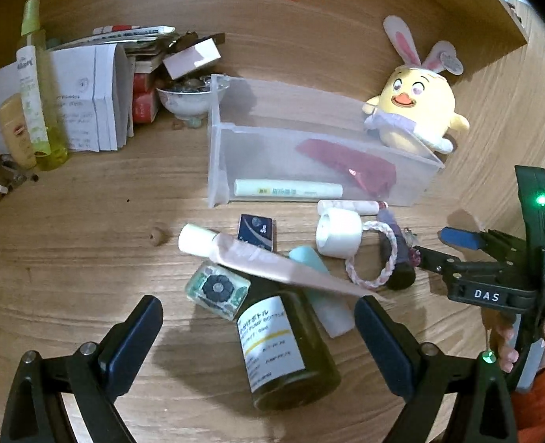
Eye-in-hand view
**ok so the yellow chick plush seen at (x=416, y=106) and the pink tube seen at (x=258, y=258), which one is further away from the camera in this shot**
The yellow chick plush lies farther out.

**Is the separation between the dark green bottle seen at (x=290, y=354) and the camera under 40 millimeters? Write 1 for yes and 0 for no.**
0

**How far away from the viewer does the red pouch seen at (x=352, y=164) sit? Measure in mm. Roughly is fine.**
207 millimeters from the camera.

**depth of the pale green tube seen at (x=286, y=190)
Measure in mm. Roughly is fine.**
About 218 millimeters.

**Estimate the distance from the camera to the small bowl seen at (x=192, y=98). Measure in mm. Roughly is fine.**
About 269 millimeters from the camera.

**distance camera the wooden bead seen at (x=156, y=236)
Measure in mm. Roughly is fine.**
168 millimeters.

